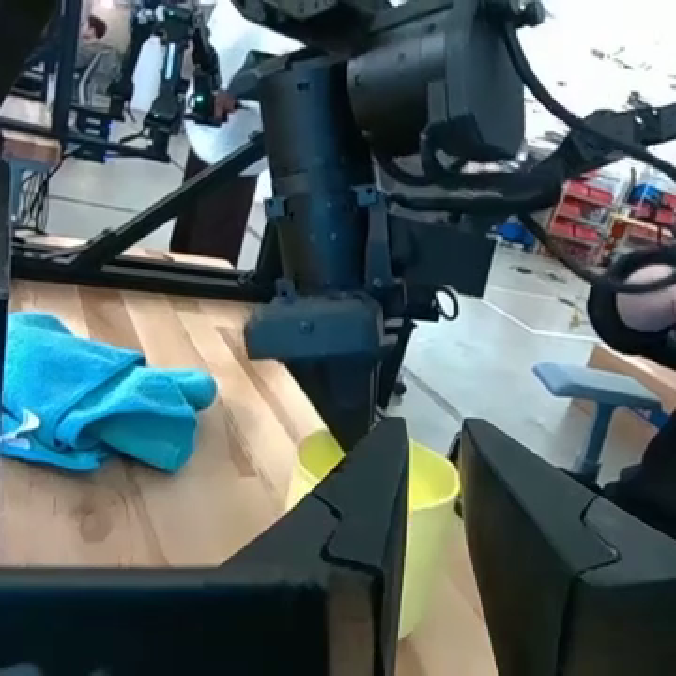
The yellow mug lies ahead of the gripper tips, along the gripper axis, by 19.4 cm.
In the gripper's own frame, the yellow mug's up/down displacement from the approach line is 12.4 cm down.
